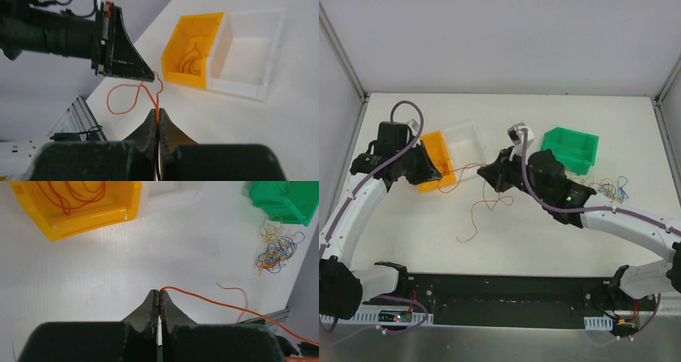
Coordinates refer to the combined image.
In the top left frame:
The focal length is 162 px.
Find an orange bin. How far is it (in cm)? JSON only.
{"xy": [184, 78], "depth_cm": 39.8}
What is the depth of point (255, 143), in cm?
30.2
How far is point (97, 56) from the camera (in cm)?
21.1
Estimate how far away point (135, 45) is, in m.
0.63
